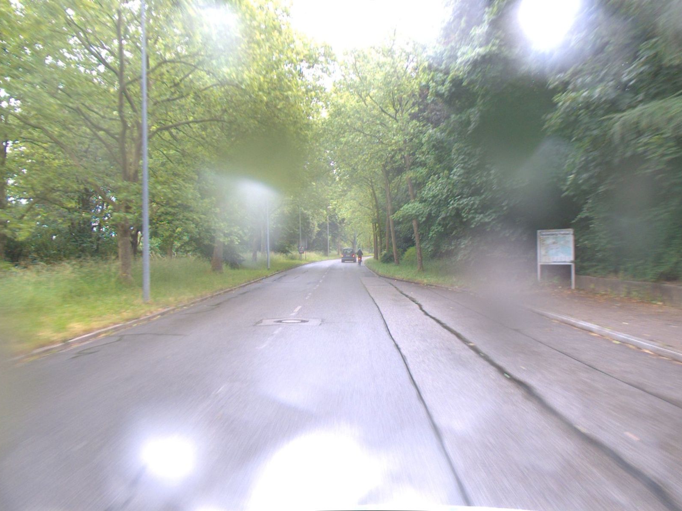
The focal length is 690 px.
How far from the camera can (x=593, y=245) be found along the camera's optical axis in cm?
2114

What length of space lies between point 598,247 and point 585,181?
4258 millimetres

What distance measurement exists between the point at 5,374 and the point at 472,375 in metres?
6.13

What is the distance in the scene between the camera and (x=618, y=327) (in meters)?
12.4

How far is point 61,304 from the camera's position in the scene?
16828 millimetres

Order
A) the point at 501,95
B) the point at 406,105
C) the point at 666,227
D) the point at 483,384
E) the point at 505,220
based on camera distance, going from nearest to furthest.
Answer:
the point at 483,384 → the point at 666,227 → the point at 501,95 → the point at 505,220 → the point at 406,105

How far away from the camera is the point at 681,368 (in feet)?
28.4

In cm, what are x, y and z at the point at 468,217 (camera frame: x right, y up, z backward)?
(467, 133, -2500)

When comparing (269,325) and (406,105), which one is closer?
(269,325)

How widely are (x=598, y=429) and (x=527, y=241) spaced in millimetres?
19269

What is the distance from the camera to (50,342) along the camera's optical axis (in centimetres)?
1185

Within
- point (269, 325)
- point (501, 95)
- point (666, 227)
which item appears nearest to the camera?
point (269, 325)

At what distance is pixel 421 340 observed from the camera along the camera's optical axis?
482 inches

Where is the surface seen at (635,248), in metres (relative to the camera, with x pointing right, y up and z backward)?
(7.70, 0.16, -17.70)

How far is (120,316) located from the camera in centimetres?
1575

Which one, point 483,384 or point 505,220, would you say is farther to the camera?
point 505,220

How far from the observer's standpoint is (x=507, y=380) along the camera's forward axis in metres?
8.33

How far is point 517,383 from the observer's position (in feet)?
26.9

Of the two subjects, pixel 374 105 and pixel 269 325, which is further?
pixel 374 105

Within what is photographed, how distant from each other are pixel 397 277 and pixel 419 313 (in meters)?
19.7

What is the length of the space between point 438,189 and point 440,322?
38.3 feet

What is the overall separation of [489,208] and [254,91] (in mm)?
9904

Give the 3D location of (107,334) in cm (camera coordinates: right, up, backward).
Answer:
(-465, -149, -1394)
